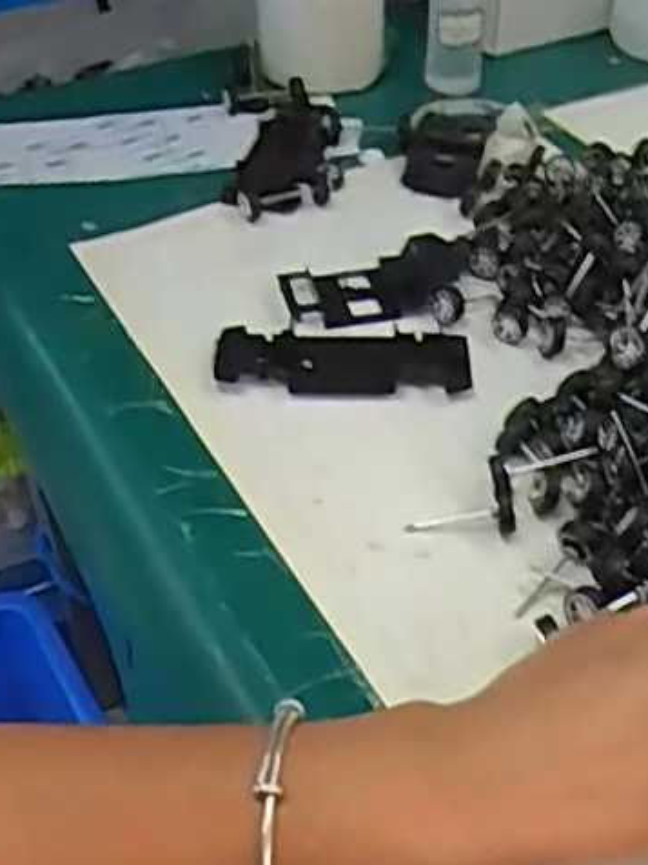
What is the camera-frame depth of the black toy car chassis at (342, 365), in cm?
53.3
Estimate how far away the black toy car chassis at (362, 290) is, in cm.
57.6
